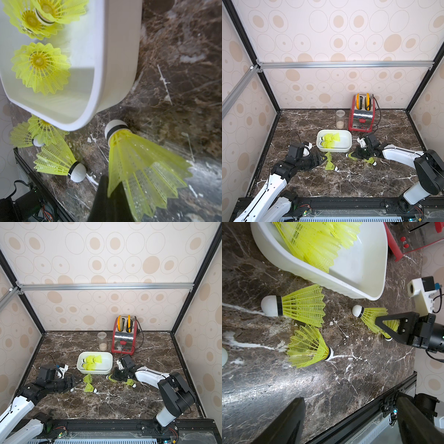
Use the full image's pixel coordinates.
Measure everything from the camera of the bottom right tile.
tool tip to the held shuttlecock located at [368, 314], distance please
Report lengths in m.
Roughly 0.216 m
